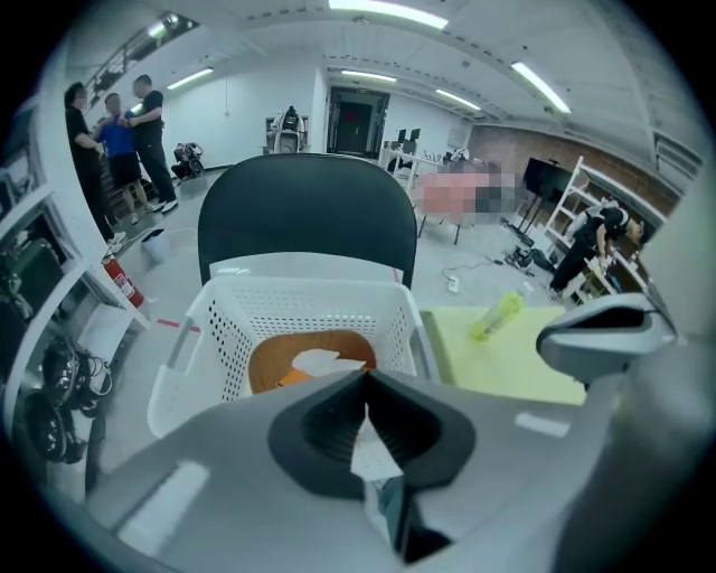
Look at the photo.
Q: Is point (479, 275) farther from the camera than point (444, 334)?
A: yes
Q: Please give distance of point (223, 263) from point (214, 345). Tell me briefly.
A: Roughly 0.16 m in a straight line.
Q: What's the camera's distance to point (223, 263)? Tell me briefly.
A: It's 0.28 m away.
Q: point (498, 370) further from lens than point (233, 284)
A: yes
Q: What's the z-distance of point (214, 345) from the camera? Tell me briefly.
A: About 0.22 m from the camera.
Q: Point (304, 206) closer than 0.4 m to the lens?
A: yes
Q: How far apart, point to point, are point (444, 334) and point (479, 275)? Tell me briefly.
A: Straight line: 1.36 m.
